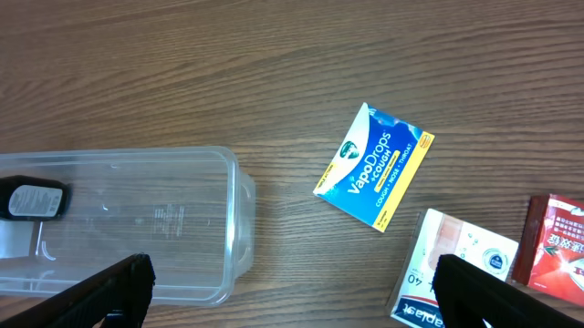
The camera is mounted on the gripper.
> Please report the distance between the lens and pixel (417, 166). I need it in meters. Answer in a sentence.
Pixel (417, 166) lies at roughly 0.297 m from the camera.
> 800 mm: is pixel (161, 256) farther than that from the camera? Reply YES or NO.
NO
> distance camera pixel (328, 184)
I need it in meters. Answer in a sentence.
The depth of pixel (328, 184) is 0.307 m.
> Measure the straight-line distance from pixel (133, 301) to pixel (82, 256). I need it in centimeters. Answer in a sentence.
Measured in 3D, the distance from pixel (133, 301) to pixel (82, 256) is 36.8 cm.
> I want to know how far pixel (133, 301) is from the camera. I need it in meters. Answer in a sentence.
In this image, the depth of pixel (133, 301) is roughly 0.085 m.
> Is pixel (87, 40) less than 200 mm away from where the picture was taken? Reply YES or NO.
NO
